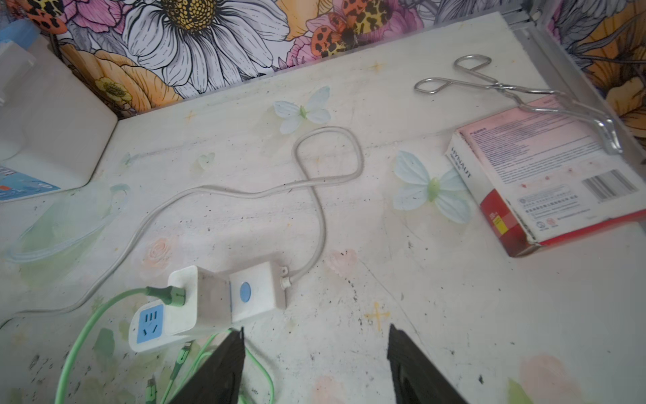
Operator: Is it point <46, 27> or the pink-and-red carton at <545, 175> that's closer to the camera? Use a full sentence.
Robot: Comparing point <46, 27> and the pink-and-red carton at <545, 175>, the smaller distance from the camera belongs to the pink-and-red carton at <545, 175>.
Operator: What's the z-distance of point <544, 329> from the camera? Round it. Use a full sentence.
Robot: The estimated depth of point <544, 329> from the camera is 20 centimetres.
Operator: Using depth, how far is point <168, 216> from the pink-and-red carton at <545, 175>? Round it. Use a full sentence.
Robot: distance from point <168, 216> to the pink-and-red carton at <545, 175> is roughly 49 centimetres
Operator: For the log: distance between point <258, 229> and point <161, 137>? Round it. Use a full sentence.
Robot: Point <258, 229> and point <161, 137> are 33 centimetres apart.
Operator: Estimate the distance between the camera and point <562, 322>. Round it. Use a full sentence.
Robot: In this image, the depth of point <562, 322> is roughly 20 centimetres.
Operator: Work out how far point <161, 137> is from the camera's viewpoint. Round it. Use a full sentence.
Robot: The range from the camera to point <161, 137> is 47 centimetres.
Operator: In terms of distance to the camera, which is greater: point <168, 216> or point <258, 229>? Use a full sentence.
Robot: Seen from the camera, of point <168, 216> and point <258, 229> the further one is point <168, 216>.
